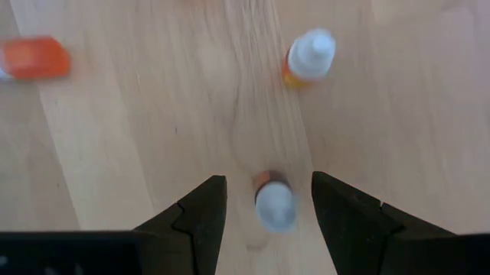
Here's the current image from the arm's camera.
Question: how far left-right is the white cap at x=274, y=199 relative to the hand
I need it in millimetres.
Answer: Right by 1 mm.

